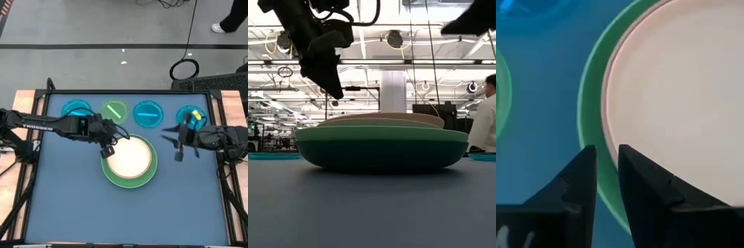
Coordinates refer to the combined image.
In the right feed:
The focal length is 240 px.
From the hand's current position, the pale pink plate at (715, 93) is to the right.
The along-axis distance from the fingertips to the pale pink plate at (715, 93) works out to 0.092 m.
